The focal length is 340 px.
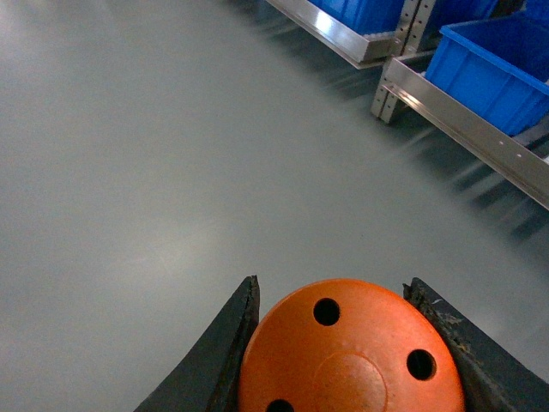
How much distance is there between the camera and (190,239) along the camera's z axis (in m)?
1.145

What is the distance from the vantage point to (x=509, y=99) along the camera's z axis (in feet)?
3.068

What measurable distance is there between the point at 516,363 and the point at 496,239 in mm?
1362

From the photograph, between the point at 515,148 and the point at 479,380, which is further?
the point at 515,148

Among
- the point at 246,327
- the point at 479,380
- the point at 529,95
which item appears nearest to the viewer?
the point at 479,380

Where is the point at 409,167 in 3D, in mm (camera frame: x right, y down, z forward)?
(532, -186, 1391)

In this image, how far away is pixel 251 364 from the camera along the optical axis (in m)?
0.130

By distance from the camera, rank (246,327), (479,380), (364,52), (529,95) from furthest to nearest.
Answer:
(364,52) → (529,95) → (246,327) → (479,380)

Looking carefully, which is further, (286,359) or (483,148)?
(483,148)

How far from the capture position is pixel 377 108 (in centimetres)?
150.4

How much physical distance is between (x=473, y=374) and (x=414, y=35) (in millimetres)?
1389

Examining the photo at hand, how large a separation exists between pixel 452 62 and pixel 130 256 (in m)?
1.164

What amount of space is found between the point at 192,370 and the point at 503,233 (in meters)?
1.433

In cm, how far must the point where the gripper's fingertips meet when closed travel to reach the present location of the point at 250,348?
4.7

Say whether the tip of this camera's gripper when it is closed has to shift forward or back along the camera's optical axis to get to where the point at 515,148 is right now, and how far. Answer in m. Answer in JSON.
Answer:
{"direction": "forward", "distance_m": 0.859}

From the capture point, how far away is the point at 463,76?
3.322 feet

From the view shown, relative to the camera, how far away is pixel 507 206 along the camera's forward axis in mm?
1307

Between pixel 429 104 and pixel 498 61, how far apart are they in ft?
0.775

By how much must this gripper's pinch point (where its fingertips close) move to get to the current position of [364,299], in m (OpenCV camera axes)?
(0.010, -0.003, -0.024)

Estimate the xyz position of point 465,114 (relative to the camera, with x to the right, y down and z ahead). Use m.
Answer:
(0.568, -0.302, 1.036)

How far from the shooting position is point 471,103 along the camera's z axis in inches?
40.40

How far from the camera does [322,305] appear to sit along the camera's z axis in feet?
0.258

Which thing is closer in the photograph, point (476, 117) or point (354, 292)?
point (354, 292)

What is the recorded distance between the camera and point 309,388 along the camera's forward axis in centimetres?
6.8

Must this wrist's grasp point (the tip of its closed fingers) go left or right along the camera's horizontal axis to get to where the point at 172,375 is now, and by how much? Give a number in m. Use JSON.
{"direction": "left", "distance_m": 0.033}

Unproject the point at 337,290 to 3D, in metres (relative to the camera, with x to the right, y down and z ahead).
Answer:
(0.013, 0.018, 0.079)
